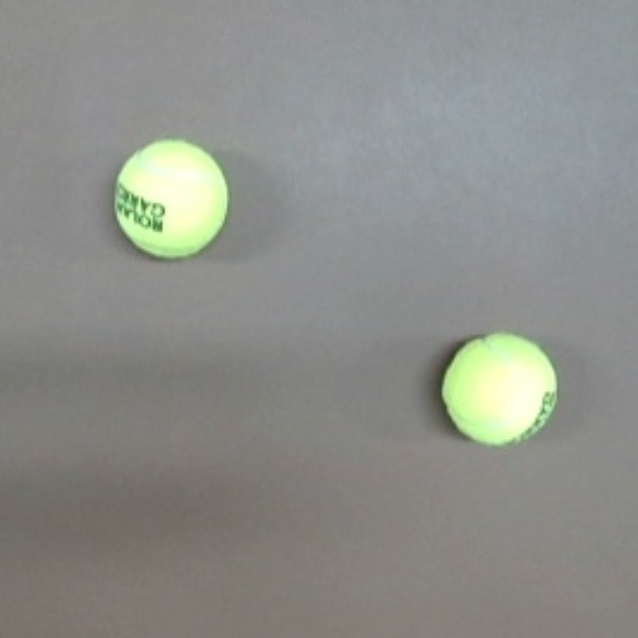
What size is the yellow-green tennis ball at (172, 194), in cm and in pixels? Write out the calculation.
Real span ≈ 6.8 cm
Opposite edges: (172, 139), (172, 256)
Span in the image = 256 - 139 = 117 px
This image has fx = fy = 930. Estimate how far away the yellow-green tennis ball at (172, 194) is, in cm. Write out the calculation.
Depth = focal length · real span / span in the image = 930 · 6.8 / 117 = 54.1 cm
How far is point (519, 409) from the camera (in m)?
0.542
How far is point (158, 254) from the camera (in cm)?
55.5
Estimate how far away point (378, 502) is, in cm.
61.5
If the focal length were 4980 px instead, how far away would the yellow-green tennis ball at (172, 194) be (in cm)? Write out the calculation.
Depth = focal length · real span / span in the image = 4980 · 6.8 / 117 = 289.4 cm
